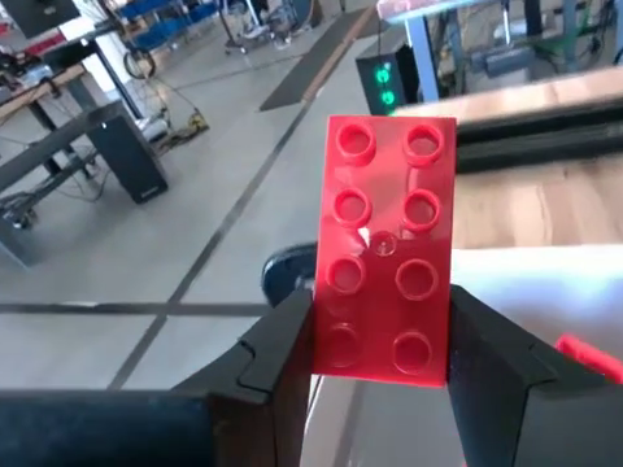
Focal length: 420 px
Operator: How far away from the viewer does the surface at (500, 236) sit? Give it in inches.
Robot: Approx. 12 inches
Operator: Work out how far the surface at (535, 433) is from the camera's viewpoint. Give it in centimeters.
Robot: Approx. 6 centimeters
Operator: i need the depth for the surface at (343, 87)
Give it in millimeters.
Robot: Approx. 3399 millimeters
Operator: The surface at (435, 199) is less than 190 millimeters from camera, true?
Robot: Yes
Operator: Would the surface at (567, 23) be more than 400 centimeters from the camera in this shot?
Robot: No
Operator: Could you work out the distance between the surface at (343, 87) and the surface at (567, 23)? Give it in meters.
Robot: Approx. 1.90 meters
